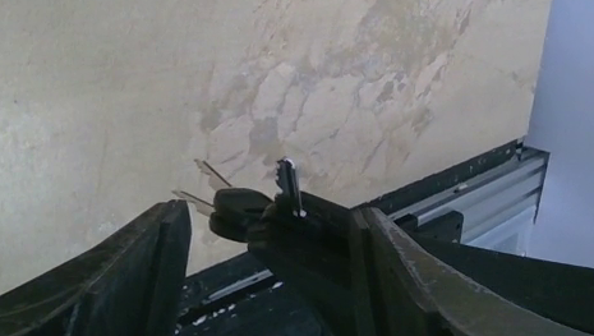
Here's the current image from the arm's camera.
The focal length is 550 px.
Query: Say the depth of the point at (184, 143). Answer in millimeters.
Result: about 332 mm
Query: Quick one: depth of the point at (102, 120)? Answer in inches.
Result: about 11.5 in
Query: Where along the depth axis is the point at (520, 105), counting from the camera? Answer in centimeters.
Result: about 62.0 cm
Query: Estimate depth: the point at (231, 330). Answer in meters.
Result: about 0.407 m
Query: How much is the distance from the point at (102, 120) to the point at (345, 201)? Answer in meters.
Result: about 0.226 m
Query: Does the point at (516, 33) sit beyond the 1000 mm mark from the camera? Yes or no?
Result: no
